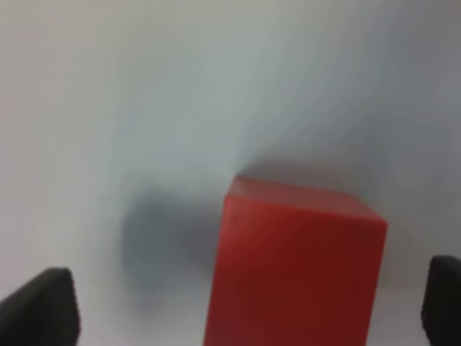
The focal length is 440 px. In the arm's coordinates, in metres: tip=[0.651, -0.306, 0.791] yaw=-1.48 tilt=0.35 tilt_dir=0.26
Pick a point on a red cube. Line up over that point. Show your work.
Red cube: pixel (296, 267)
Where the gripper would land: (241, 283)
Error right in the image ≈ 0.014 m
Error up in the image ≈ 0.007 m
Image right, in the arm's axes = (cos(yaw), sin(yaw)) = (cos(-1.48), sin(-1.48)) = (0.091, -0.996)
Image up, in the arm's axes = (-sin(yaw), cos(yaw)) = (0.996, 0.091)
Move = error right × image right + error up × image up = 0.014 × (0.091, -0.996) + 0.007 × (0.996, 0.091) = (0.008, -0.013) m
New position = tip + move = (0.651, -0.306) + (0.008, -0.013) = (0.659, -0.319) m
Distance to move = √(0.008² + (-0.013)²) = 0.015 m
Already lined up (within 0.02 m)? 0.015 < 0.02, so yes
